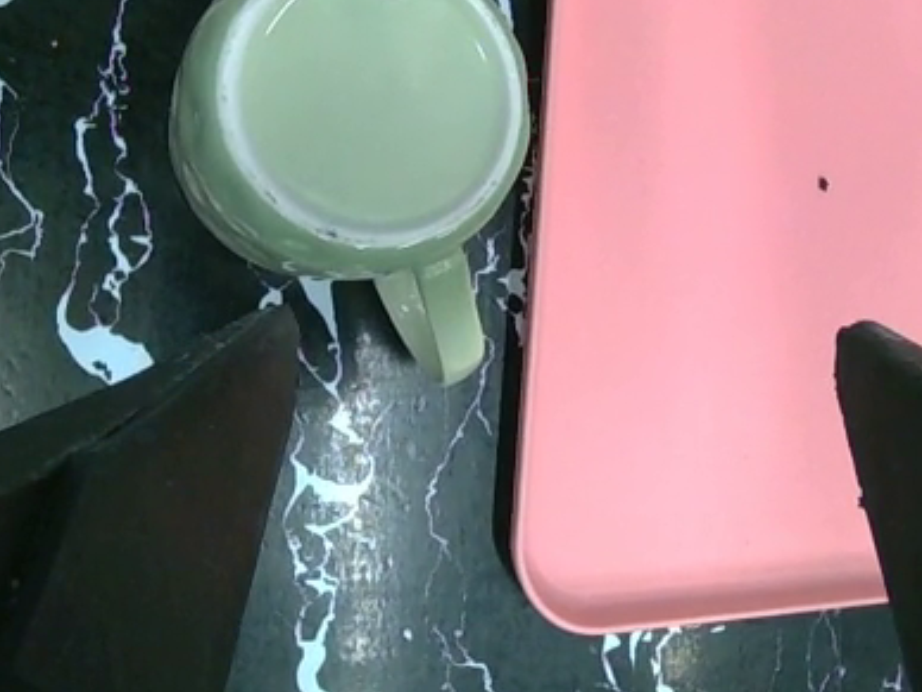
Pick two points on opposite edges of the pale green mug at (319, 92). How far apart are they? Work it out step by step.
Real span ≈ 7.9 cm
Endpoints: (202, 19), (498, 204)
Apparent span = √((498 − 202)² + (204 − 19)²) = 349 px
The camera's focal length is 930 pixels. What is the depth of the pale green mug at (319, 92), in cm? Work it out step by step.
Depth = focal length × real span / apparent span = 930 × 7.9 / 349 = 21.1 cm
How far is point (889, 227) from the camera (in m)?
0.389
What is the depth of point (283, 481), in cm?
28.5
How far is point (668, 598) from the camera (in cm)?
33.8
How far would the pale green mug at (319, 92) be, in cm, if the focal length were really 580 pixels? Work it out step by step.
Depth = focal length × real span / apparent span = 580 × 7.9 / 349 = 13.1 cm
